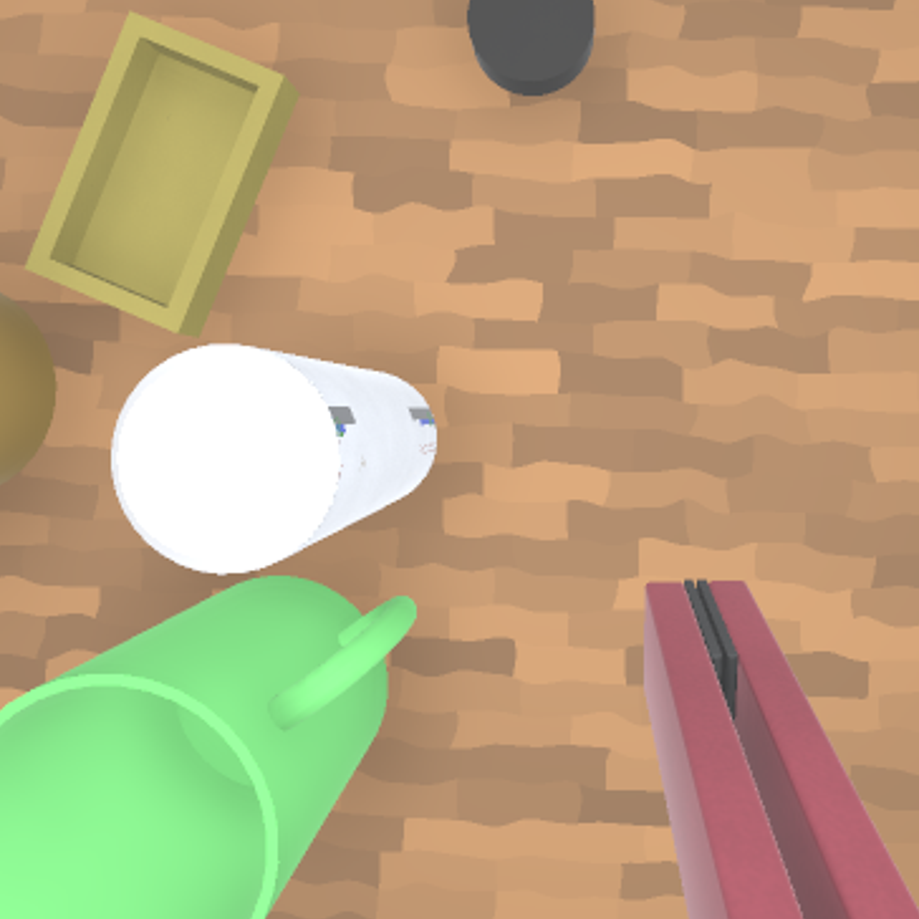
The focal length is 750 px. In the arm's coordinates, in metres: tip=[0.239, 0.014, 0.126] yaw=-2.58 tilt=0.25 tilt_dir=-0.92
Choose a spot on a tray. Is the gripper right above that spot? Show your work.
Tray: pixel (162, 175)
Where the gripper would land: (622, 504)
Error right in the image ≈ -0.183 m
Error up in the image ≈ 0.134 m
Image right, in the arm's axes = (cos(yaw), sin(yaw)) = (cos(-2.58), sin(-2.58)) = (-0.846, -0.533)
Image up, in the arm's axes = (-sin(yaw), cos(yaw)) = (0.533, -0.846)
Move = error right * image right + error up * image up = -0.183 * (-0.846, -0.533) + 0.134 * (0.533, -0.846) = (0.226, -0.016) m
Goal = tip + move = (0.239, 0.014) + (0.226, -0.016) = (0.465, -0.002) m
Distance to move = sqrt(0.226^2 + (-0.016)^2) = 0.227 m
Lined up (within 0.02 m)? 0.227 >= 0.02, so no
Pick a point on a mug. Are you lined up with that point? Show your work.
Mug: pixel (152, 806)
Where the gripper would land: (622, 504)
Error right in the image ≈ -0.169 m
Error up in the image ≈ -0.100 m
Image right, in the arm's axes = (cos(yaw), sin(yaw)) = (cos(-2.58), sin(-2.58)) = (-0.846, -0.533)
Image up, in the arm's axes = (-sin(yaw), cos(yaw)) = (0.533, -0.846)
Move = error right * image right + error up * image up = -0.169 * (-0.846, -0.533) + (-0.100) * (0.533, -0.846) = (0.090, 0.175) m
Goal = tip + move = (0.239, 0.014) + (0.090, 0.175) = (0.329, 0.189) m
Distance to move = sqrt(0.090^2 + 0.175^2) = 0.197 m
Lined up (within 0.02 m)? 0.197 >= 0.02, so no
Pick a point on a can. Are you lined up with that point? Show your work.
Can: pixel (263, 453)
Where the gripper would land: (622, 504)
Error right in the image ≈ -0.089 m
Error up in the image ≈ 0.029 m
Image right, in the arm's axes = (cos(yaw), sin(yaw)) = (cos(-2.58), sin(-2.58)) = (-0.846, -0.533)
Image up, in the arm's axes = (-sin(yaw), cos(yaw)) = (0.533, -0.846)
Move = error right * image right + error up * image up = -0.089 * (-0.846, -0.533) + 0.029 * (0.533, -0.846) = (0.091, 0.023) m
Goal = tip + move = (0.239, 0.014) + (0.091, 0.023) = (0.330, 0.037) m
Distance to move = sqrt(0.091^2 + 0.023^2) = 0.094 m
Lined up (within 0.02 m)? 0.094 >= 0.02, so no
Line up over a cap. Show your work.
Cap: pixel (531, 23)
Where the gripper would land: (622, 504)
Error right in the image ≈ -0.033 m
Error up in the image ≈ 0.185 m
Image right, in the arm's axes = (cos(yaw), sin(yaw)) = (cos(-2.58), sin(-2.58)) = (-0.846, -0.533)
Image up, in the arm's axes = (-sin(yaw), cos(yaw)) = (0.533, -0.846)
Move = error right * image right + error up * image up = -0.033 * (-0.846, -0.533) + 0.185 * (0.533, -0.846) = (0.127, -0.139) m
Goal = tip + move = (0.239, 0.014) + (0.127, -0.139) = (0.366, -0.125) m
Distance to move = sqrt(0.127^2 + (-0.139)^2) = 0.188 m
Lined up to begin with (within 0.02 m)? 0.188 >= 0.02, so no
